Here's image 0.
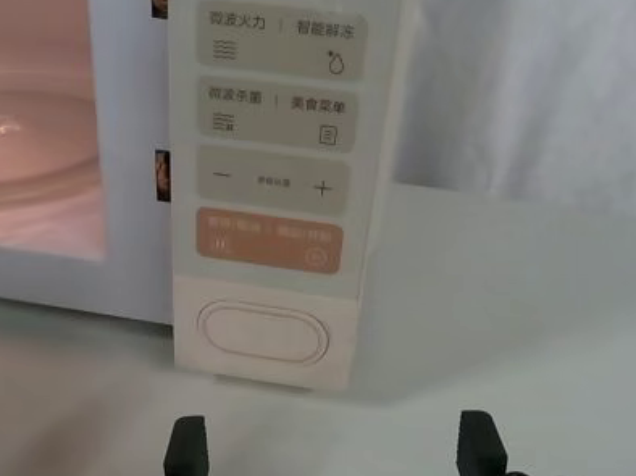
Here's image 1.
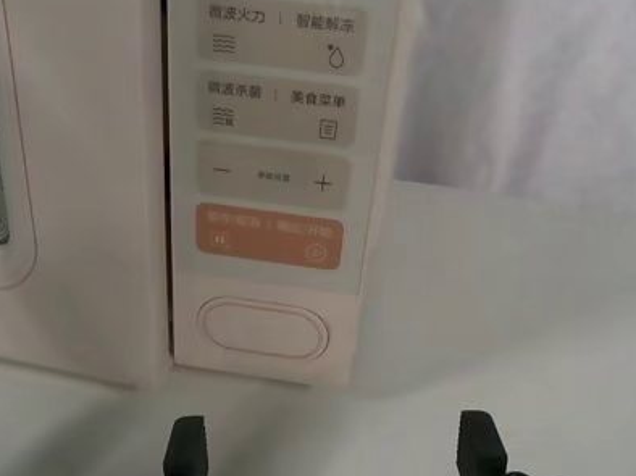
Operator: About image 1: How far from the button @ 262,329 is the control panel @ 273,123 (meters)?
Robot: 0.095 m
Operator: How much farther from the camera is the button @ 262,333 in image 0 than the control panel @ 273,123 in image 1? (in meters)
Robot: 0.046 m
